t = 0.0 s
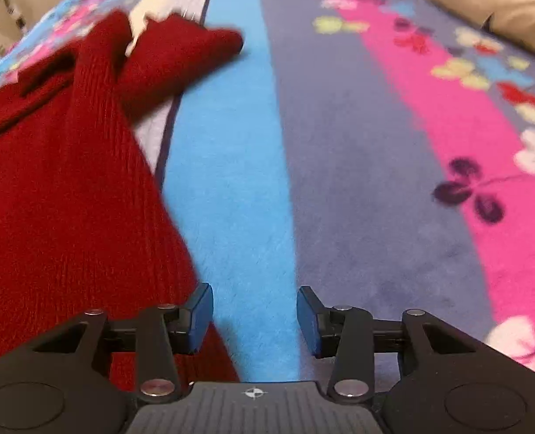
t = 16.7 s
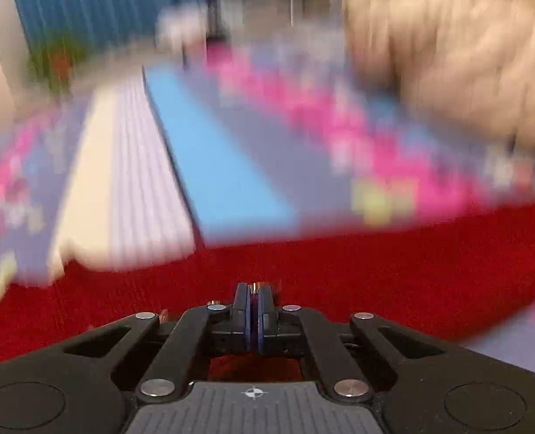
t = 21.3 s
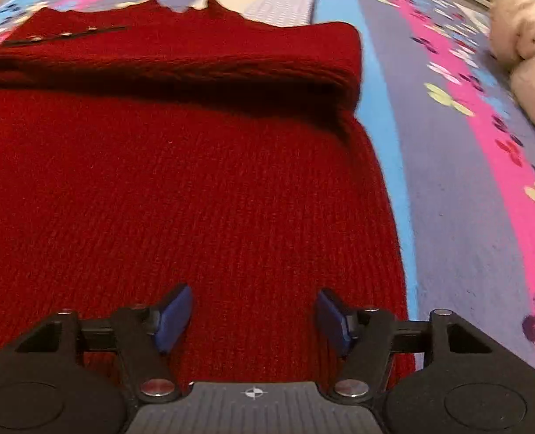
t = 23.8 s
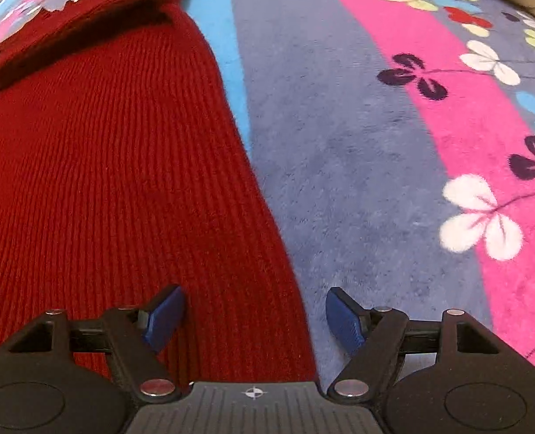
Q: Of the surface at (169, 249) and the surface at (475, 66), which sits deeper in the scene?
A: surface at (475, 66)
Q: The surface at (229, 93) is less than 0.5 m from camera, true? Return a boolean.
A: True
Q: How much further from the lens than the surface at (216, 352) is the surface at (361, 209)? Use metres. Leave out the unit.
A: 0.056
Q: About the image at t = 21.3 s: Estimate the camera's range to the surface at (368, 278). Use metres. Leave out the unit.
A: 0.178
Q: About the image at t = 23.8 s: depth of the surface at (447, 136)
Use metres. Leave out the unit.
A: 0.204
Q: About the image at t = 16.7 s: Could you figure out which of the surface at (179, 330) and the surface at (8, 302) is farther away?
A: surface at (8, 302)
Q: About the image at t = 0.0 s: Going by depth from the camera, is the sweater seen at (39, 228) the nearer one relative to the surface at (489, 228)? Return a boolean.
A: False
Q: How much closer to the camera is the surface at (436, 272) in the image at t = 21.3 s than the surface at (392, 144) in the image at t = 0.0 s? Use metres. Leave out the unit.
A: 0.051
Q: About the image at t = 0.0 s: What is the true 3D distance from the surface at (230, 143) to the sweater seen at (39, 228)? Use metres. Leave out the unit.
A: 0.188
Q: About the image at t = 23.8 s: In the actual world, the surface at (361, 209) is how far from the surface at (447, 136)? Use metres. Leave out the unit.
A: 0.094
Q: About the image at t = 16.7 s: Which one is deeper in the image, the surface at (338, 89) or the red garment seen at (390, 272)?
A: surface at (338, 89)
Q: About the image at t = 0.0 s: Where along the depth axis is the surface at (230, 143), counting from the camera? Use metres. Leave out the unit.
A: 0.279
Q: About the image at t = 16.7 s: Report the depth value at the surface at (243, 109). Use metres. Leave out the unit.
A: 0.666
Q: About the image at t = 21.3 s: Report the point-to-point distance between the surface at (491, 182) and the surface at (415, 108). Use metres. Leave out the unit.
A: 0.125
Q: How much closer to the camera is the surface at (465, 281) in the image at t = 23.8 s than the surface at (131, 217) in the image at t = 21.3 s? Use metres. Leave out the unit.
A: 0.026
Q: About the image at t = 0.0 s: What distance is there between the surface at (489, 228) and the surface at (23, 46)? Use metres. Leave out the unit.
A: 1.238
